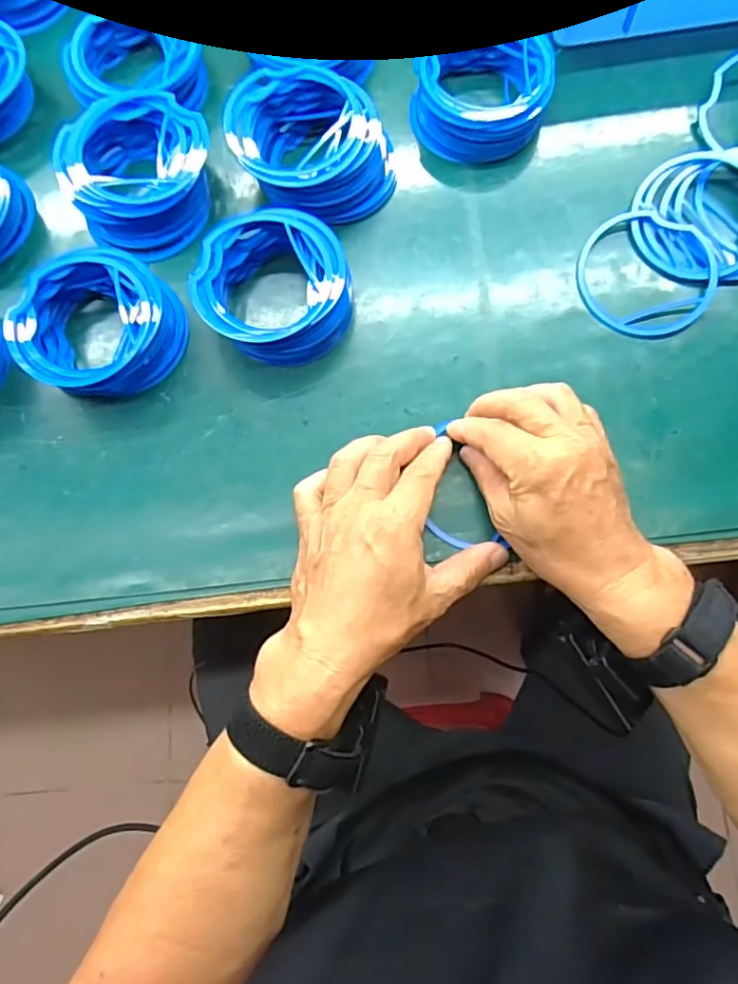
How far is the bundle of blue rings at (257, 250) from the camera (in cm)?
39.4
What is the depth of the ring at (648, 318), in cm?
40.5
